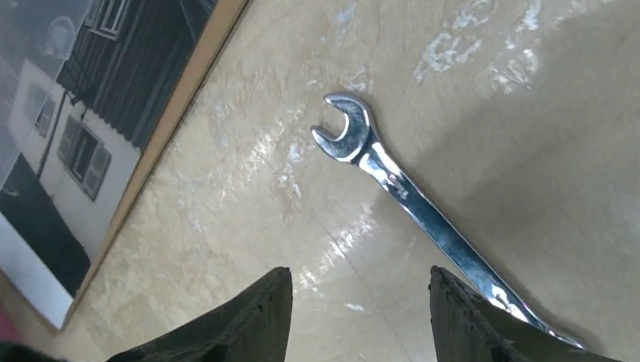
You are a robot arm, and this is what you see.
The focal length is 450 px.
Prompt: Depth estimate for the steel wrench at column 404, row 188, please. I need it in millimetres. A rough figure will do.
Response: 164 millimetres

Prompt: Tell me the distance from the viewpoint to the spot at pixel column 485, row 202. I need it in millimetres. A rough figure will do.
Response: 151 millimetres

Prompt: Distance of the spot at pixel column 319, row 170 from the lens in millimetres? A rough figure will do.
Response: 181 millimetres

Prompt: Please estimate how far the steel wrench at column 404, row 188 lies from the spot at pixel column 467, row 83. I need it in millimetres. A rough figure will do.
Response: 43 millimetres

